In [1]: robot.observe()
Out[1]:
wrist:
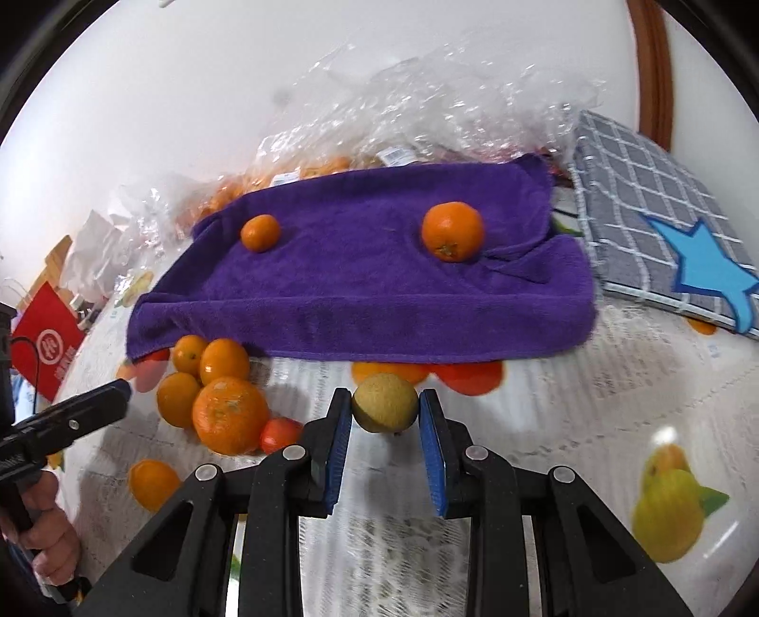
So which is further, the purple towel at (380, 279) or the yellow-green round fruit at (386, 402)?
The purple towel.
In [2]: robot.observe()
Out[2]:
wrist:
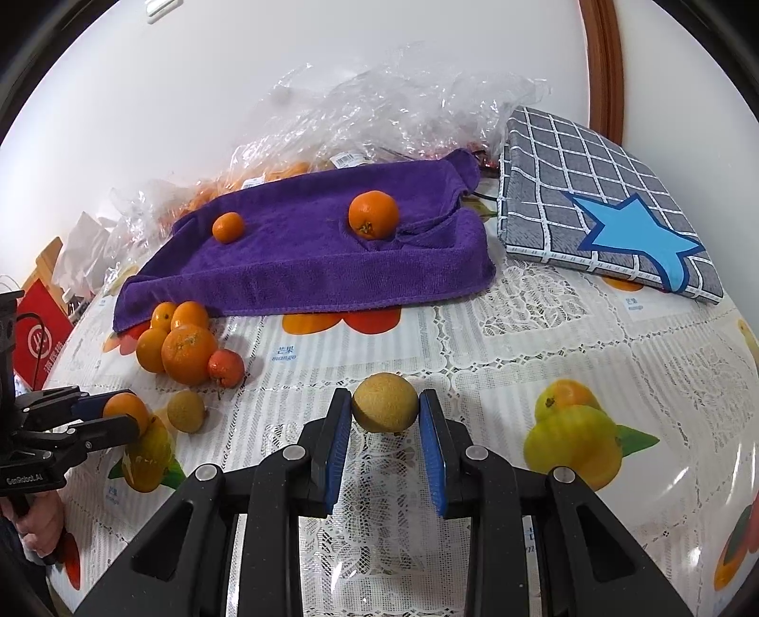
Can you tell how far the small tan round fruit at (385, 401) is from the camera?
11.0 centimetres.
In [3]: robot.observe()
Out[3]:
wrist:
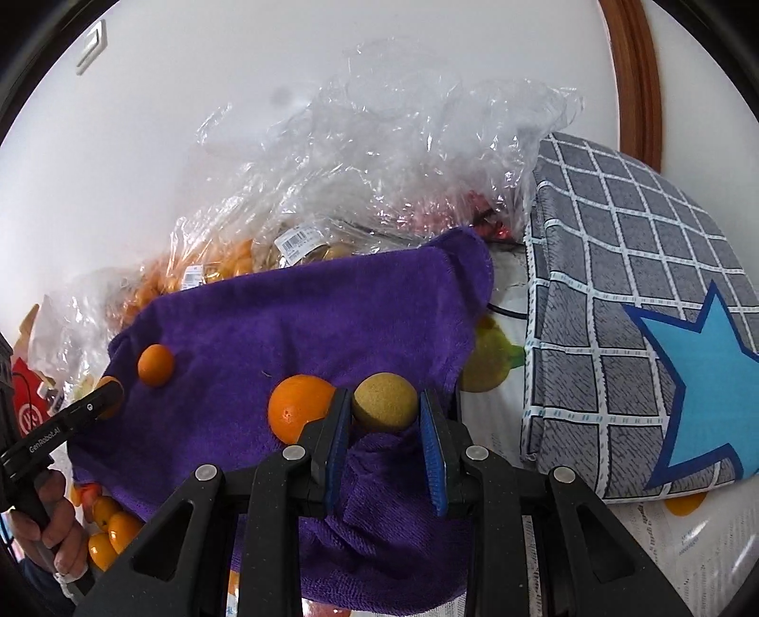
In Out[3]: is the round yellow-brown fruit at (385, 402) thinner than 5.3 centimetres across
Yep.
